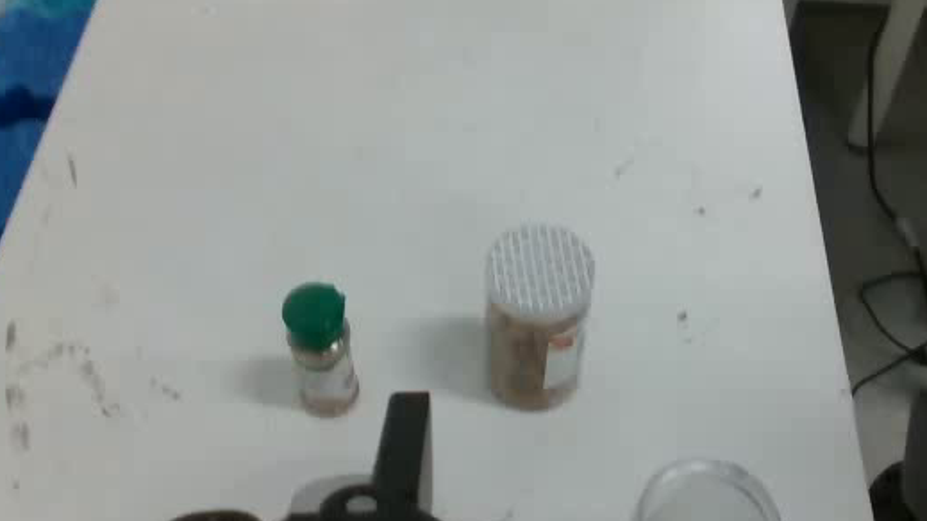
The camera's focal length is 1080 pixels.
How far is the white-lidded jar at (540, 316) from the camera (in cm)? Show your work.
Real size ≈ 6.0 cm
Opposite edges: (486, 316), (586, 316)
Apparent size = 586 - 486 = 100 px
Distance from the camera = focal length · real size / apparent size = 1080 · 6.0 / 100 = 64.8 cm
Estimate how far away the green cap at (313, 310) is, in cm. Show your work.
Real size ≈ 3.9 cm
Opposite edges: (313, 284), (313, 350)
Apparent size = 350 - 284 = 66 px
Distance from the camera = focal length · real size / apparent size = 1080 · 3.9 / 66 = 63.8 cm
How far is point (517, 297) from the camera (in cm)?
60.9
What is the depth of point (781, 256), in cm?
77.5
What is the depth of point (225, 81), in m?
0.88
